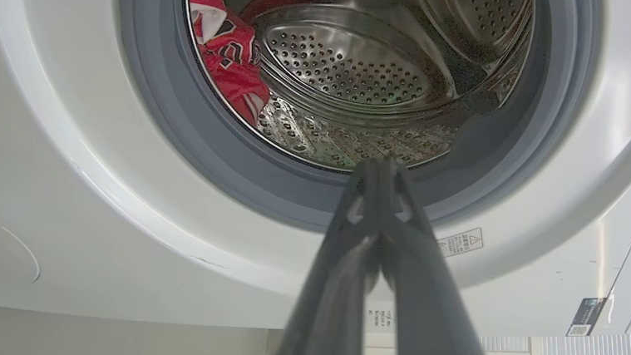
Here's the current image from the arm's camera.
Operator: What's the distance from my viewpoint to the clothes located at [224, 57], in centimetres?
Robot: 49.3 centimetres
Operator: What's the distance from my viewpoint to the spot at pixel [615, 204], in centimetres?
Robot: 31.1 centimetres
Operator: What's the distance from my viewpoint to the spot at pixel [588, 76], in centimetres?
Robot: 27.3 centimetres
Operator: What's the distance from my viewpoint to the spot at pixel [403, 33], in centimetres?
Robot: 66.9 centimetres
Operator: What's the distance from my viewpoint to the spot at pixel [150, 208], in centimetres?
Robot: 42.7 centimetres
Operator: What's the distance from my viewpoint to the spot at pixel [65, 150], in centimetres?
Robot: 38.3 centimetres
